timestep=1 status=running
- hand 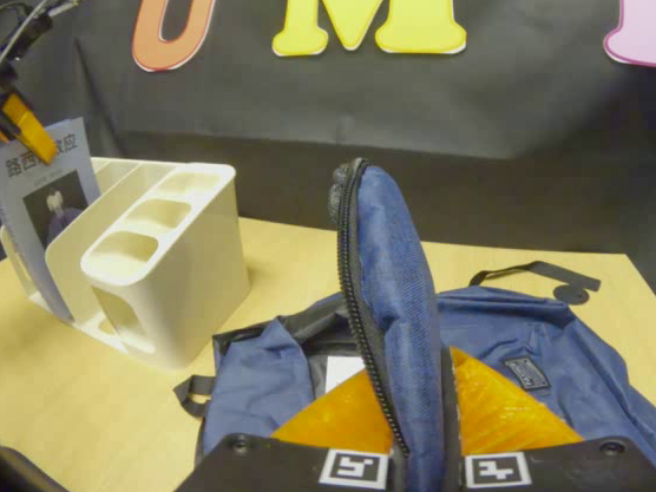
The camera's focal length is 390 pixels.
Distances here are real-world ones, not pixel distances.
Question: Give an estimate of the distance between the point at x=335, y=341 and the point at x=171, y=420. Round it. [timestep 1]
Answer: 21 centimetres

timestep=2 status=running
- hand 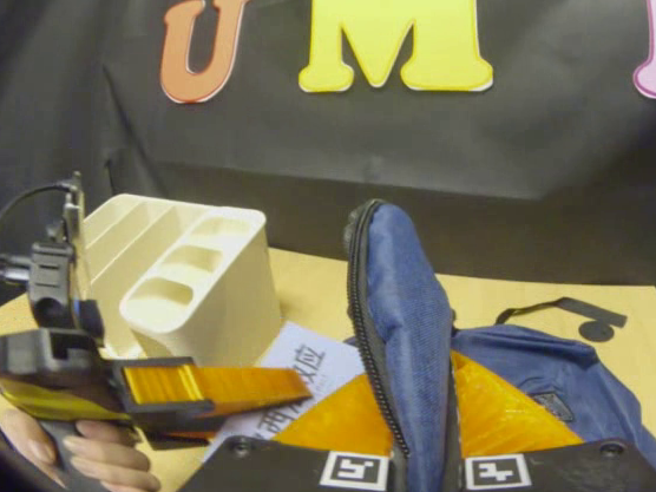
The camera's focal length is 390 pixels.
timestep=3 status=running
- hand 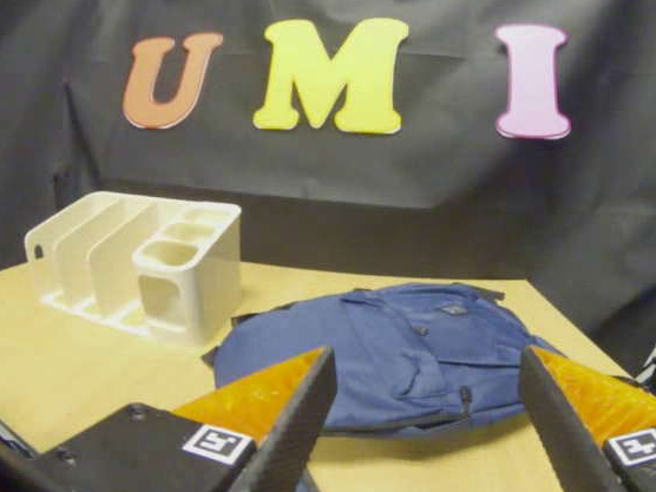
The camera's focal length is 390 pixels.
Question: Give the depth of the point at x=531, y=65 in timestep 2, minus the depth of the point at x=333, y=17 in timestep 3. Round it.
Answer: -33 centimetres

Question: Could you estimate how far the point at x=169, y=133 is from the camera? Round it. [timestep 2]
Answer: 84 centimetres

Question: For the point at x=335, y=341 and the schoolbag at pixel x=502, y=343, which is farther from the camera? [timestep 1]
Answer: the point at x=335, y=341

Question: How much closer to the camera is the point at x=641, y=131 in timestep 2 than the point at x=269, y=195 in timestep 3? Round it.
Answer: 49 centimetres

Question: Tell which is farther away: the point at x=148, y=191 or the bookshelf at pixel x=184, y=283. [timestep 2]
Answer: the point at x=148, y=191

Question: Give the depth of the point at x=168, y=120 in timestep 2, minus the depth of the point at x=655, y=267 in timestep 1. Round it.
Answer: 36 centimetres

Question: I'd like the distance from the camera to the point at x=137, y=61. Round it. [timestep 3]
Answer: 90 centimetres

